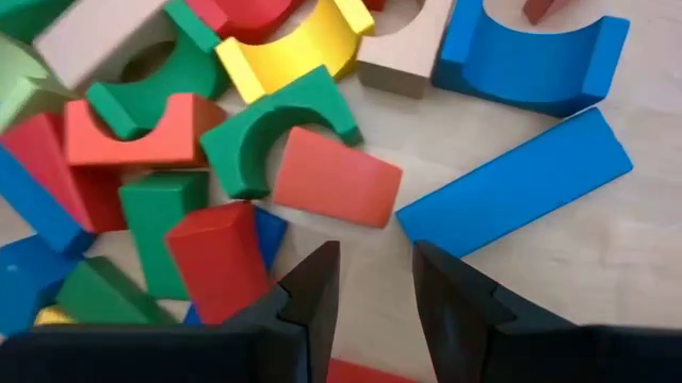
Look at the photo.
Query: Please identify whether the wider blue block at [36, 267] or the long blue block at [548, 171] is closer to the gripper's fingertips.
Result: the long blue block
Query: Considering only straight-line distance, is the red block at [211, 240] within 49 mm of the gripper's fingertips?
Result: nope
